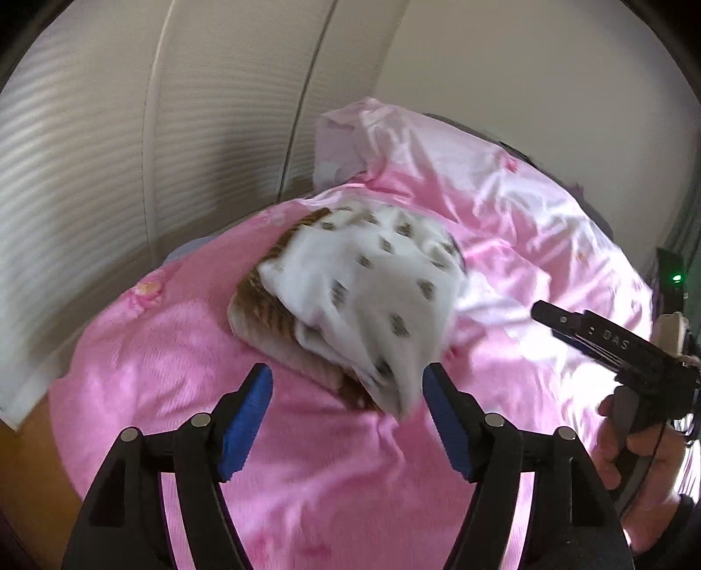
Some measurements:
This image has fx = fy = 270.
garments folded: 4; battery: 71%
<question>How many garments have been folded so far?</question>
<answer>So far, 4 garments have been folded.</answer>
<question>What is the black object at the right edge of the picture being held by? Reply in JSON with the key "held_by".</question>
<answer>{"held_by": "a hand"}</answer>
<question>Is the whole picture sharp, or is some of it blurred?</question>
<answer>Some of it is blurred, including the pattern on the white cloth.</answer>
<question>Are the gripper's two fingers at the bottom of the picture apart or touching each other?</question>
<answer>The two fingers are apart, with a wide gap between them.</answer>
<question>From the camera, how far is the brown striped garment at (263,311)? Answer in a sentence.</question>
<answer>The depth is 0.194 meters.</answer>
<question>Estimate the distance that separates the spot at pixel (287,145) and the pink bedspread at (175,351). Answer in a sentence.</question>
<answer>I get 1.452 meters.</answer>
